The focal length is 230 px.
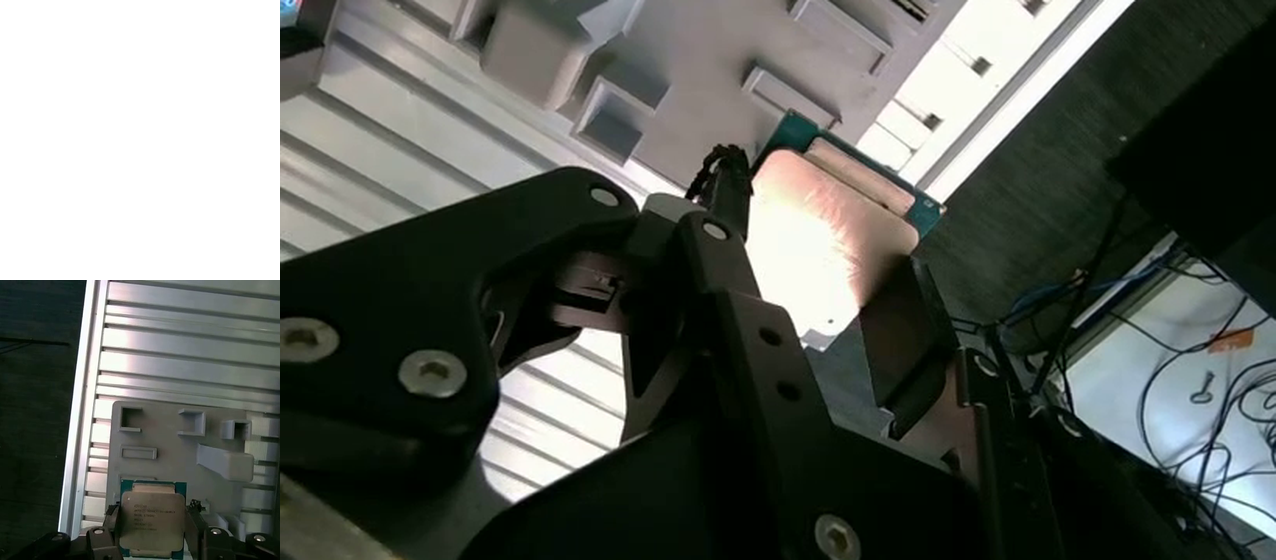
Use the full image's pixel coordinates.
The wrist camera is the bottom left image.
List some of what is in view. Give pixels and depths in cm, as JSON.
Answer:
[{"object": "grey tray", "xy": [174, 467], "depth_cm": 37.0}, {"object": "slatted table", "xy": [197, 362], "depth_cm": 38.4}, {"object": "cpu", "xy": [150, 528], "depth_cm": 15.2}]

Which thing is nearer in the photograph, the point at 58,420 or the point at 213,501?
the point at 213,501

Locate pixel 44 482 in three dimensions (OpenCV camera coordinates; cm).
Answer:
(-49.8, 32.5, 119.4)

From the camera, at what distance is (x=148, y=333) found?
0.39 metres

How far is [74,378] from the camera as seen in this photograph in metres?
1.22

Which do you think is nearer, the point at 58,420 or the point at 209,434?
the point at 209,434

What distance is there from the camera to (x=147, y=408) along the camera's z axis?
14.72 inches

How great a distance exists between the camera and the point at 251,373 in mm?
384

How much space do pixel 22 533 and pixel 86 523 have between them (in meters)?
1.05

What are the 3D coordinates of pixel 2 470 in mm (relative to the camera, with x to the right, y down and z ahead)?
(-724, 266, 1199)

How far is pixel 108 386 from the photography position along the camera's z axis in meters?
0.38

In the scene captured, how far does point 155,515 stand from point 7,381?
4.339 ft

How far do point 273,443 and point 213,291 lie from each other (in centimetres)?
27.3

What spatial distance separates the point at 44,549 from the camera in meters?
0.09

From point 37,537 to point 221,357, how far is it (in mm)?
1260

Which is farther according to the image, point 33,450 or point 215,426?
point 33,450

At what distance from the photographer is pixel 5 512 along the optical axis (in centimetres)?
118.7

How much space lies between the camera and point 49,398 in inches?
48.00
